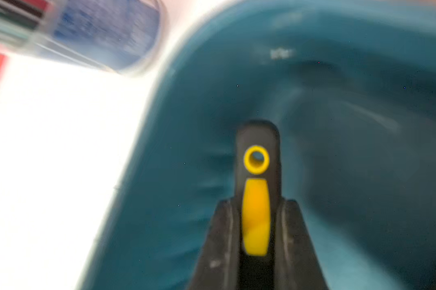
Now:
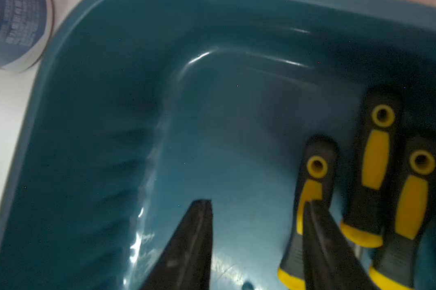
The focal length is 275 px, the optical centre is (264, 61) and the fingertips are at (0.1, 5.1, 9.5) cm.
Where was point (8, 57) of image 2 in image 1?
[123, 63]
